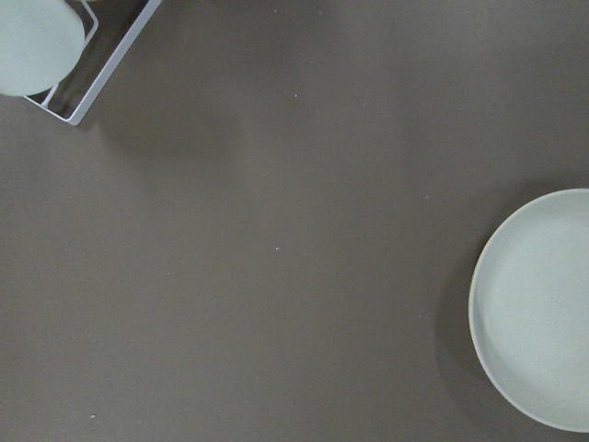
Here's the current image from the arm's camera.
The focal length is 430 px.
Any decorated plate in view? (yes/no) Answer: No.
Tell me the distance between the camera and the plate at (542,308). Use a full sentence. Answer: The distance from the camera to the plate at (542,308) is 36 centimetres.
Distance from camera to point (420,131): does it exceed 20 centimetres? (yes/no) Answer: Yes.
